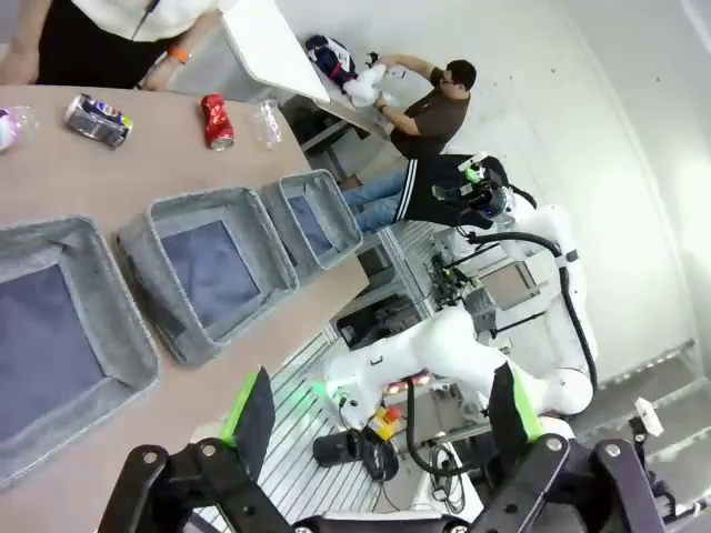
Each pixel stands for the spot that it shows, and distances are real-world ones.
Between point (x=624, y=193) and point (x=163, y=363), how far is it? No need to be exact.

~3.5m

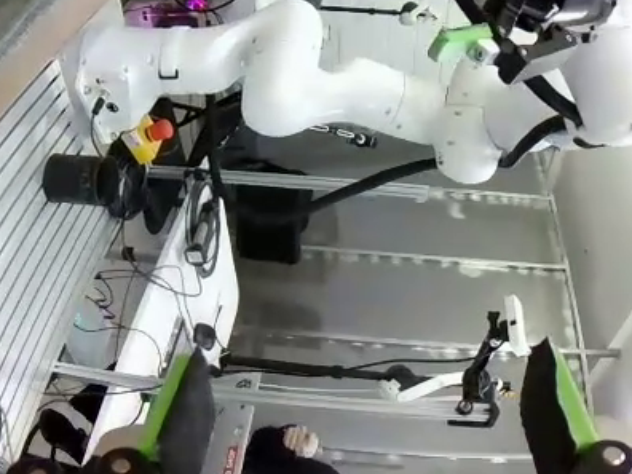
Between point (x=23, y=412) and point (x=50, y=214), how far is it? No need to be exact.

~0.3m

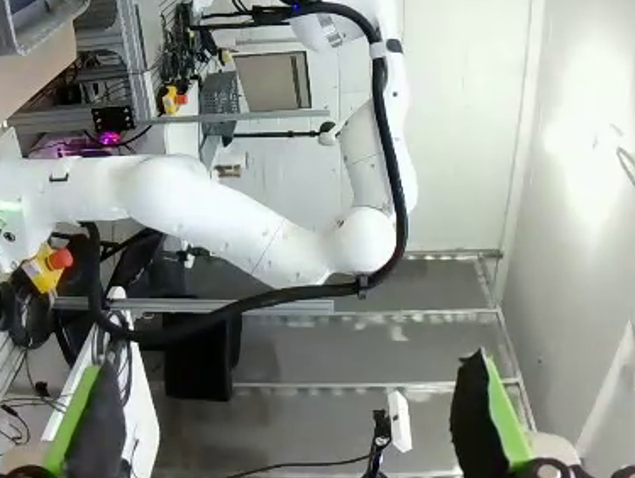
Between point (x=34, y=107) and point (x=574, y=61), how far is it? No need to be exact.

~2.5m

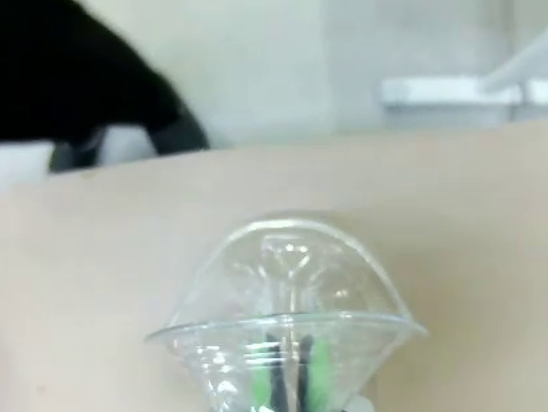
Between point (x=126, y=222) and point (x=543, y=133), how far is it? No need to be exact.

~0.2m

